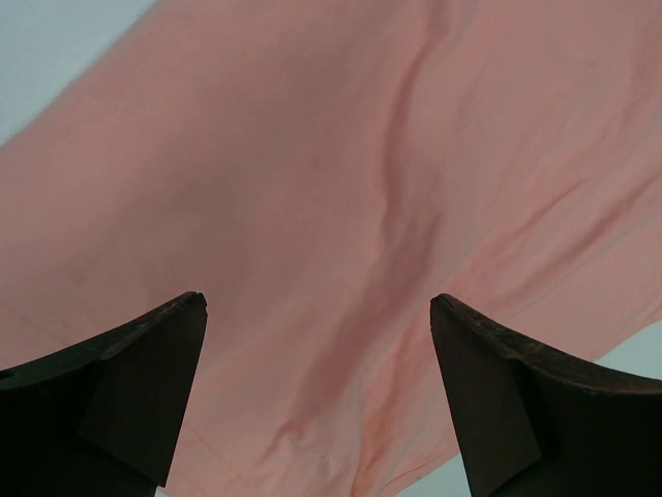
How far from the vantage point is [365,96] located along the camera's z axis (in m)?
0.198

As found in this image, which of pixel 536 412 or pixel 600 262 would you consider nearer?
pixel 536 412

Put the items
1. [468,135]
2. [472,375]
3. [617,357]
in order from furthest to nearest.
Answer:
[617,357], [468,135], [472,375]

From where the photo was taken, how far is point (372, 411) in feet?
0.863

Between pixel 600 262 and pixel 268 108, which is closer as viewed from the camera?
pixel 268 108

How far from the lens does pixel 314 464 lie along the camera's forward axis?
26.7cm

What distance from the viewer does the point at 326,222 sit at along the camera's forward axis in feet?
0.705

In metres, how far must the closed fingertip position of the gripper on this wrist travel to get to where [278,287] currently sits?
0.076

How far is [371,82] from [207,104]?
3.10 inches

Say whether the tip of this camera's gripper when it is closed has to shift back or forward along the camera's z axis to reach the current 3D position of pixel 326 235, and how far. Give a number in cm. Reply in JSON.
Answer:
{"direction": "forward", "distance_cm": 6.8}

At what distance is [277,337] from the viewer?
0.231 m

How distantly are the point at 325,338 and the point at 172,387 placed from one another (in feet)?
0.416

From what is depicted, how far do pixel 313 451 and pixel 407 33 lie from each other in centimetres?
25.0

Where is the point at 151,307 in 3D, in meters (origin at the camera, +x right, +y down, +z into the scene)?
(-0.095, 0.027, 0.210)

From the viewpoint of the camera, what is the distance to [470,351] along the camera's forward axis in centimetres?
10.9

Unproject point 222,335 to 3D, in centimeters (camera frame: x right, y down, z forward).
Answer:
(-6.1, 4.5, 22.3)

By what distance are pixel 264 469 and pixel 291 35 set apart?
252 millimetres

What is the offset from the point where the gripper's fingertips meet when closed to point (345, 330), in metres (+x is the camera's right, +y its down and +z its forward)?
(0.013, 0.029, 0.089)

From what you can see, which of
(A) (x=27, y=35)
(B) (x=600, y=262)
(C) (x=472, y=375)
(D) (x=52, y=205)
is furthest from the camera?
(B) (x=600, y=262)

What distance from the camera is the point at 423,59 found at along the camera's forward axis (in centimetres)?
19.8

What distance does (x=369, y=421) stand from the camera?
265 mm

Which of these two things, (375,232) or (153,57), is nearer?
(153,57)

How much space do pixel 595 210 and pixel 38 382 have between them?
283mm

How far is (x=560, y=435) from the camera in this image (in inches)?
2.59

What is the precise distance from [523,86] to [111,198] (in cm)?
21.7

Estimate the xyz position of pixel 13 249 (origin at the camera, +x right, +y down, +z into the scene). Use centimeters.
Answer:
(-15.1, -0.3, 18.8)

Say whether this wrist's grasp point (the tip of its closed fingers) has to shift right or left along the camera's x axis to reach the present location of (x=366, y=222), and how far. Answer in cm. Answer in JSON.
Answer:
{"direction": "right", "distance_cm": 2.4}
